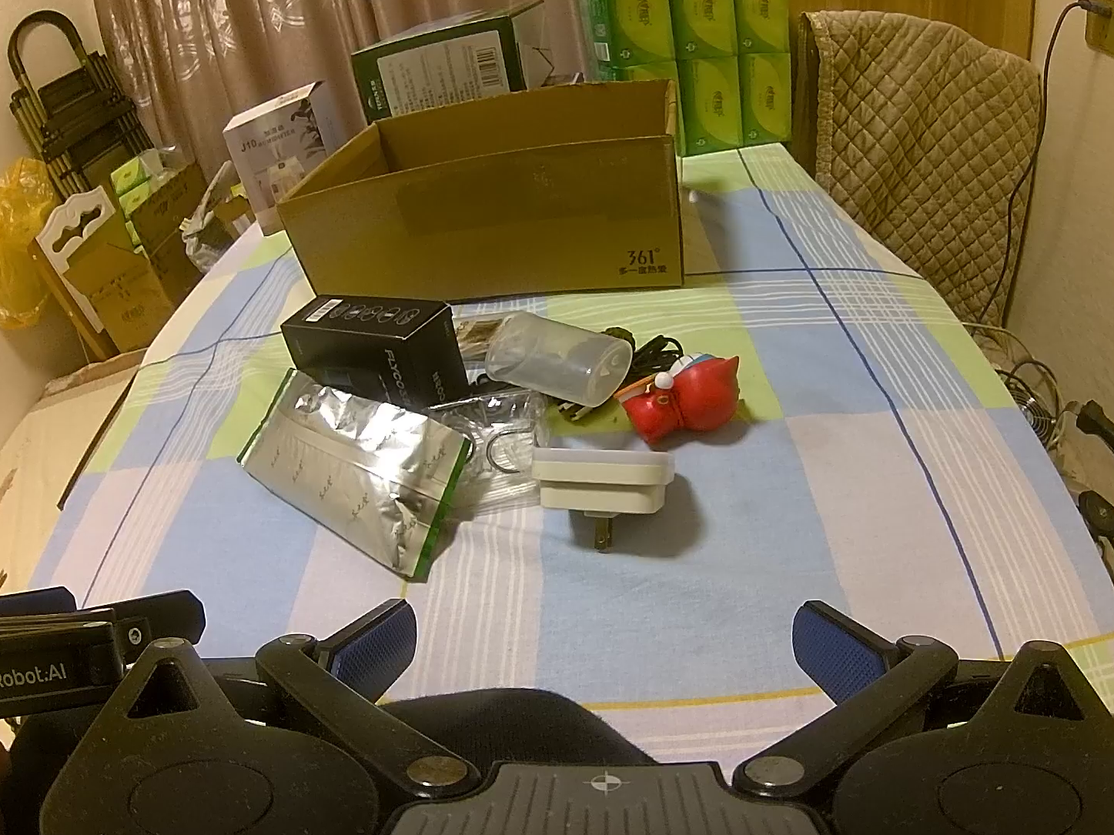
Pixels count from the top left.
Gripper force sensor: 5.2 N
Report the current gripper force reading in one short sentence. The gripper force sensor reads 5.2 N.
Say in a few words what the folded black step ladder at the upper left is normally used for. Reaching high places
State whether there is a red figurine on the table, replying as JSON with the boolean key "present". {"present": true}
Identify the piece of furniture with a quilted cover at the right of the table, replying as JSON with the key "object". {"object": "chair"}
